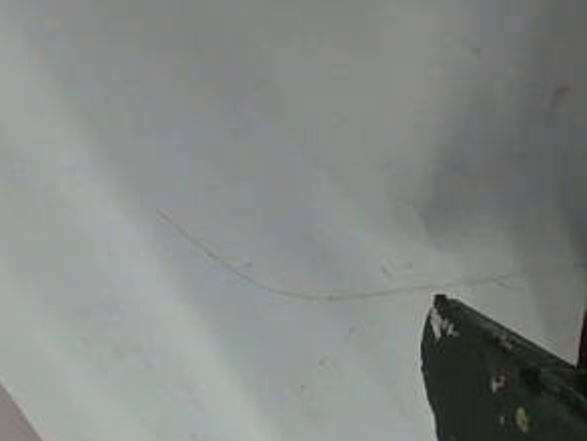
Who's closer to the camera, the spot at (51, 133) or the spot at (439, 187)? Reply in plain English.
The nearer one is the spot at (439, 187).
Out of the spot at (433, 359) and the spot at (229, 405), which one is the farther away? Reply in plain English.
The spot at (229, 405) is more distant.
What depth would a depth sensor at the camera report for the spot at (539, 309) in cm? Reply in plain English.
I'd say 15.5 centimetres.
